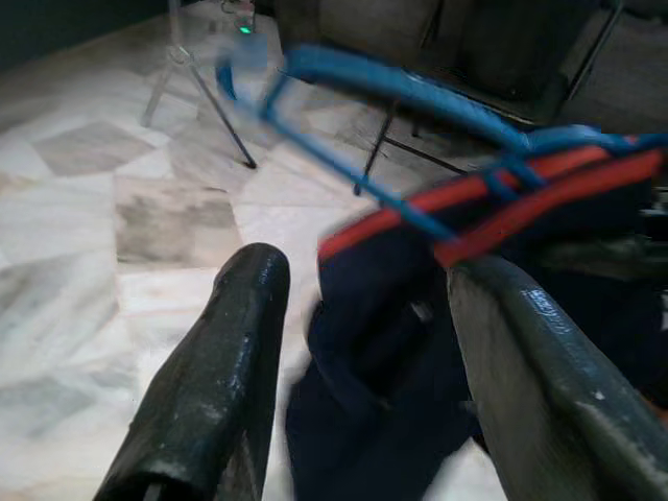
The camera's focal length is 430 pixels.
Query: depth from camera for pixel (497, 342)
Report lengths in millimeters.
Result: approx. 74 mm
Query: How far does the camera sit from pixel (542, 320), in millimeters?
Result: approx. 66 mm
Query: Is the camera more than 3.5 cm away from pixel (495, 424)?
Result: yes
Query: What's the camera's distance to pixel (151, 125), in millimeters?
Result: approx. 1370 mm
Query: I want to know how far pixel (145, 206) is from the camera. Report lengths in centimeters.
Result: approx. 113 cm
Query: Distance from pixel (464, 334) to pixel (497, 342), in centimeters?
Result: approx. 2 cm
